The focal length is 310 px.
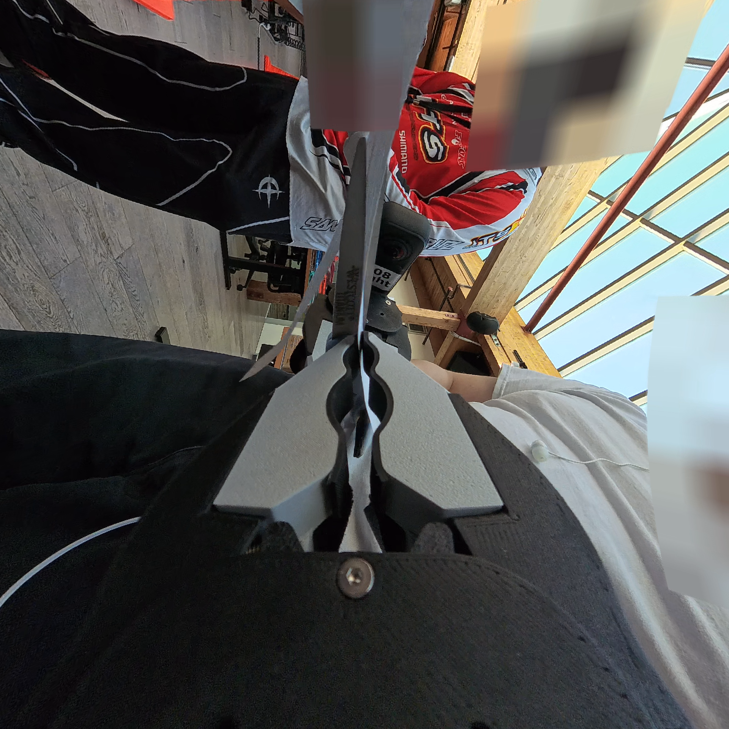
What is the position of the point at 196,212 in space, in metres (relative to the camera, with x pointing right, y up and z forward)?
(-0.396, 0.358, 0.722)

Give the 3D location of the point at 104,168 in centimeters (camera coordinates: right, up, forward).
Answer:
(-57.1, 43.0, 67.3)

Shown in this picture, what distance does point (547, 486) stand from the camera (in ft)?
0.22

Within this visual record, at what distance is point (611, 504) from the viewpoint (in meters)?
0.26

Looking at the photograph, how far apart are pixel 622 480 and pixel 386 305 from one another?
263mm

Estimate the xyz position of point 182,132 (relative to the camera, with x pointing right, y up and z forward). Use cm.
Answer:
(-40.5, 51.6, 68.2)

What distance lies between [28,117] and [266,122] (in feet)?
1.64

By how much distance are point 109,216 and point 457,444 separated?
1680mm

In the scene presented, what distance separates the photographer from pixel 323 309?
0.26 m

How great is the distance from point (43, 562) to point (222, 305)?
301.6cm

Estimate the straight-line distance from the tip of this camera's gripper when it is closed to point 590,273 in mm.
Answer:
5790

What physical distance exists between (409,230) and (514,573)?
0.22m

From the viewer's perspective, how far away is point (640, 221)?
4252 millimetres

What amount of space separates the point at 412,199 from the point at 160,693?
74.7 centimetres

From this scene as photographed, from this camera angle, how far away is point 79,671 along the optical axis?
0.04m

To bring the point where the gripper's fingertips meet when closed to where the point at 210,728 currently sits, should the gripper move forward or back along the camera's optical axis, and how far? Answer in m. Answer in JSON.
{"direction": "back", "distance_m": 0.116}

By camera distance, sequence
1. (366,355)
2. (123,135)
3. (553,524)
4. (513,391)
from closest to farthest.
(553,524), (366,355), (513,391), (123,135)

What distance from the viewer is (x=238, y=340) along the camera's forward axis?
372.5 centimetres

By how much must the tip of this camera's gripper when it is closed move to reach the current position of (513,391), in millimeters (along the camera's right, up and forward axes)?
(202, -50, 259)

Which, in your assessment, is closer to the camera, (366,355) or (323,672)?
(323,672)

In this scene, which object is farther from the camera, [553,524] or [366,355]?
[366,355]

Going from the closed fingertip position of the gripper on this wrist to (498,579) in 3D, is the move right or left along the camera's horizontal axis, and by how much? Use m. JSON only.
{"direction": "right", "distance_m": 0.022}

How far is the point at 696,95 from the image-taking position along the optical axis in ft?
8.92

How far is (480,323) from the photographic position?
391.9cm

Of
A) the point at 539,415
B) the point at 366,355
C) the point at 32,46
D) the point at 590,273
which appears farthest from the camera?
the point at 590,273

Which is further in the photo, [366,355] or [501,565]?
[366,355]

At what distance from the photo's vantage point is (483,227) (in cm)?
67.4
